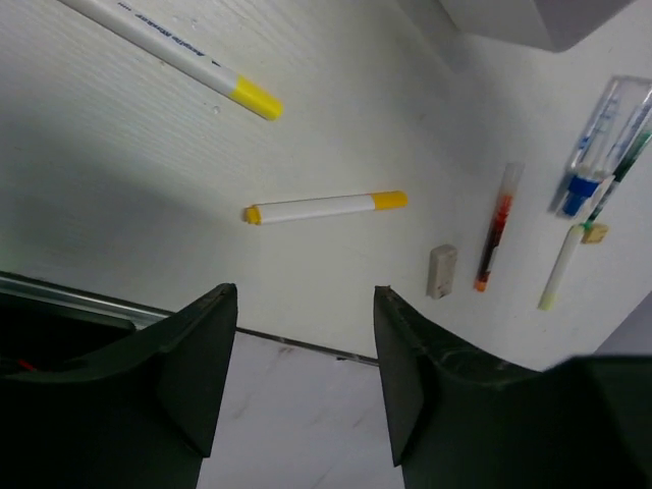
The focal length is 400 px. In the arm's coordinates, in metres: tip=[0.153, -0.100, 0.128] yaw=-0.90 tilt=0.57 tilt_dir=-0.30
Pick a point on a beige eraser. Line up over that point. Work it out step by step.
Beige eraser: at (594, 234)
Spot straight below the gripper: (217, 180)
Error right in the picture ≈ 0.411 m
Error up in the picture ≈ -0.141 m
Picture right, in the arm's axes = (cos(yaw), sin(yaw)) = (cos(-0.90), sin(-0.90)) = (0.622, -0.783)
Picture up, in the arm's axes = (-sin(yaw), cos(yaw)) = (0.783, 0.622)
Move = error right * picture right + error up * picture up = 0.411 * (0.622, -0.783) + (-0.141) * (0.783, 0.622) = (0.145, -0.410) m
New position = tip + move = (0.153, -0.100) + (0.145, -0.410) = (0.298, -0.510) m
Distance to move = sqrt(0.145^2 + (-0.410)^2) = 0.435 m
Lined up before moving (within 0.02 m)? 0.435 >= 0.02, so no
